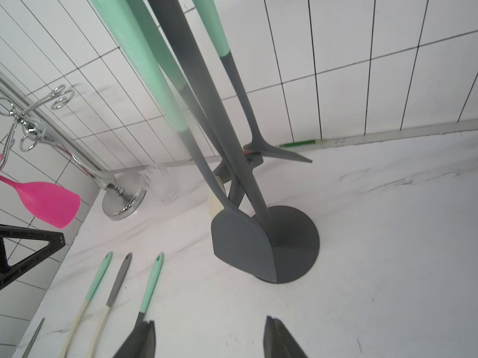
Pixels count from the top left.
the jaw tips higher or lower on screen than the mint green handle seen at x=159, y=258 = lower
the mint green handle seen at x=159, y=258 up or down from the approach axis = down
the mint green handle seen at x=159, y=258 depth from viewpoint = 521 mm
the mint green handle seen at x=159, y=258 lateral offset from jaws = 110 mm left
